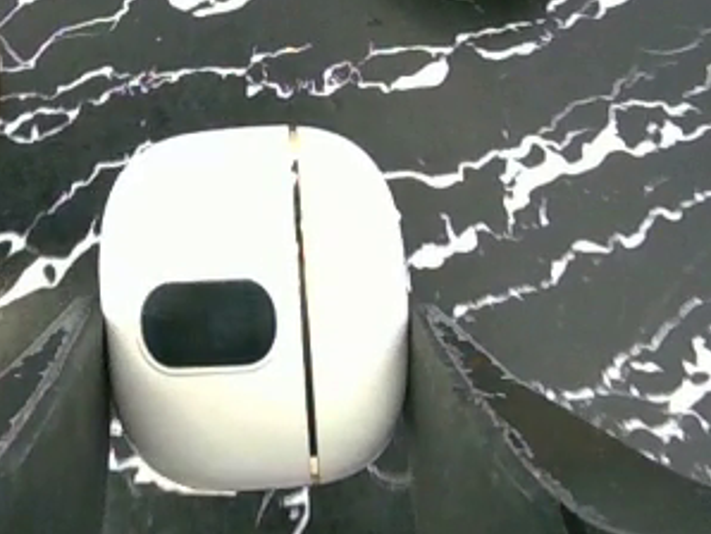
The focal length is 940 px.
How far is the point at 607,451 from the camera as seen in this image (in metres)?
0.09

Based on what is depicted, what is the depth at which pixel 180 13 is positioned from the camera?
0.36 meters

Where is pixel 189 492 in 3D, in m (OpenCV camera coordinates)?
(-0.056, 0.075, 0.315)

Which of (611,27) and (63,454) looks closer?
(63,454)

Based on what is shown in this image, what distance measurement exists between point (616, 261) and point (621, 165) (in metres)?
0.04

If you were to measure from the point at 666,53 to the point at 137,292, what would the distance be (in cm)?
34.5

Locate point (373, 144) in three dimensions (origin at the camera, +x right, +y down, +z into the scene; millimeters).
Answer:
(7, -48, 366)

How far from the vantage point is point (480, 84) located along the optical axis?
38.5 centimetres

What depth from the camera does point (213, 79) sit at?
0.35 metres

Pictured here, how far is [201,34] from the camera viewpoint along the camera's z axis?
0.36 meters

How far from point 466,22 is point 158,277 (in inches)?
11.53

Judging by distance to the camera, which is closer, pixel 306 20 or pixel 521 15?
pixel 306 20

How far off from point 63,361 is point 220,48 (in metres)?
0.26

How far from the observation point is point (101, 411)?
0.12m

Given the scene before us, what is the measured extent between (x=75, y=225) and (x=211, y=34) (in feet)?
0.31

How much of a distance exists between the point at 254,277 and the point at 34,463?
0.146 ft

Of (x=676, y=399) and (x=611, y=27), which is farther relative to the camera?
(x=611, y=27)

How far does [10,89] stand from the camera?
33.2 cm

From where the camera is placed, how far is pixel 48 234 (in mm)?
323

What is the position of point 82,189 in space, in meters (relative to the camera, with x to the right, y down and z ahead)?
(-0.099, -0.028, 0.330)

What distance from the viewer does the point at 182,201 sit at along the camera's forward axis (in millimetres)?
129

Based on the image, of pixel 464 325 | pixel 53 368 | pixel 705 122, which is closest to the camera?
pixel 53 368

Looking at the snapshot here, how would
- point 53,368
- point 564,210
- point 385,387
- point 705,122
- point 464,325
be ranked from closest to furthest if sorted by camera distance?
1. point 53,368
2. point 385,387
3. point 464,325
4. point 564,210
5. point 705,122
